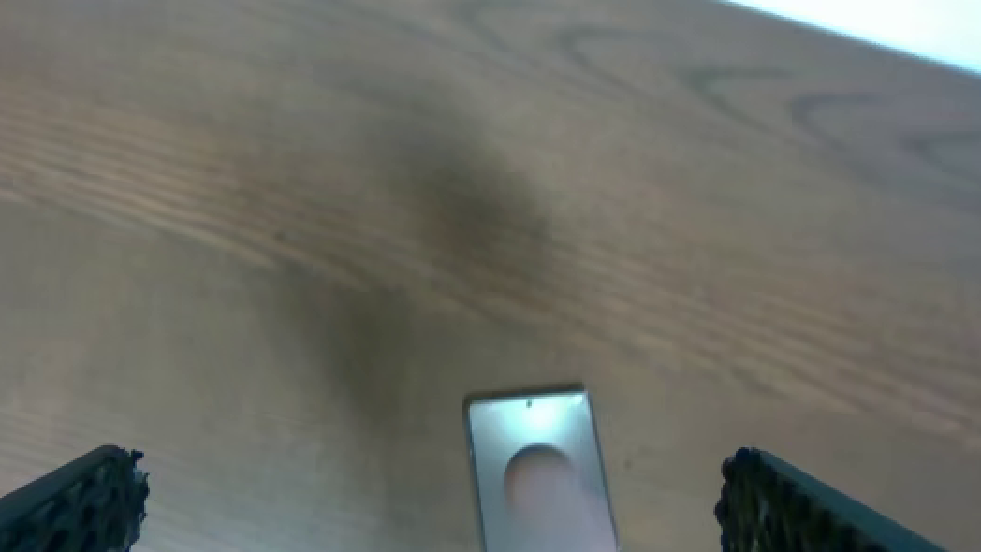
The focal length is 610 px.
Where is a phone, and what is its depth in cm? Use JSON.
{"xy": [551, 539], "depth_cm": 33.5}
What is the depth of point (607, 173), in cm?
44.6
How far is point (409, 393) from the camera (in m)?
0.363
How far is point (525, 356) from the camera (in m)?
0.383
